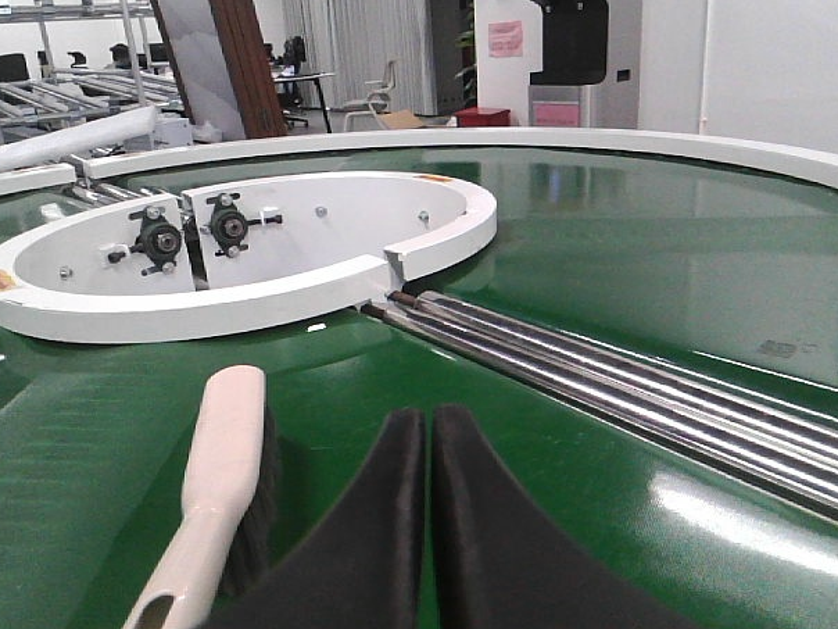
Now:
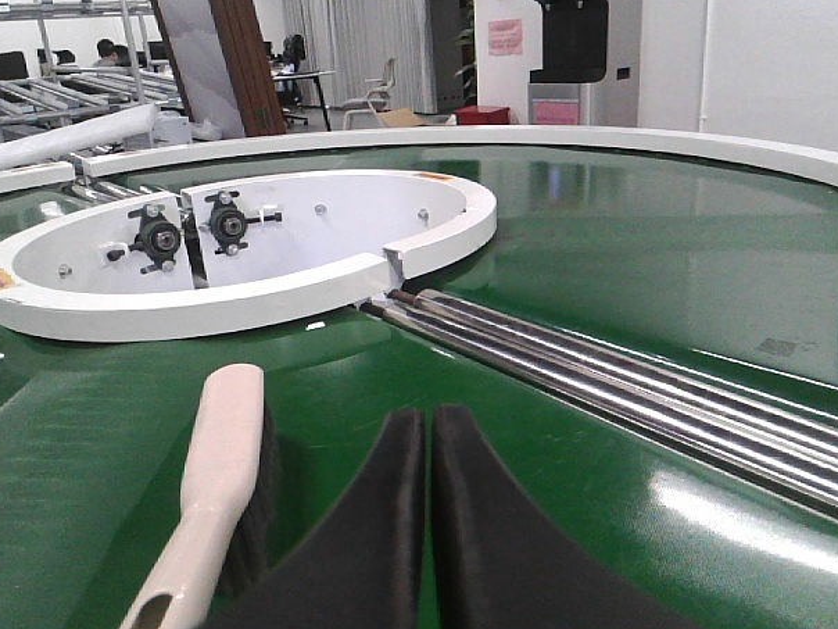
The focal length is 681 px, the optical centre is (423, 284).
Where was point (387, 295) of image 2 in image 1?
[388, 296]
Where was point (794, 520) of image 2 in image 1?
[793, 521]
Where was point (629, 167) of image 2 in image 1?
[628, 169]
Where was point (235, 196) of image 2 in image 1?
[235, 198]
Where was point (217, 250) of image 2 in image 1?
[217, 252]
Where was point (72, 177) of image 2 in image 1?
[73, 178]
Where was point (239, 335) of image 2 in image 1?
[240, 336]
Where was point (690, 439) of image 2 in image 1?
[689, 441]
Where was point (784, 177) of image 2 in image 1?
[783, 178]
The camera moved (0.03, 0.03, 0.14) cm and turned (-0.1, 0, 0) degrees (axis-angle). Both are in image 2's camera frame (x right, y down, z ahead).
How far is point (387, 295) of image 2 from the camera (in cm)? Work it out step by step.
Match in image 1: (388, 296)
Lens distortion: small
Without the rotation = (388, 296) rotated by (0.1, 0, 0) degrees = (388, 295)
Shift in x = 388 - 387 = 1 px, too small to triangulate
Estimated depth ~ 70.6 cm
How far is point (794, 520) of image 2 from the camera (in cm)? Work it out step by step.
Match in image 1: (793, 521)
Lens distortion: small
Without the rotation = (793, 521) rotated by (0.1, 0, 0) degrees = (793, 520)
Shift in x = 793 - 794 = -1 px, too small to triangulate
Estimated depth ~ 36.2 cm
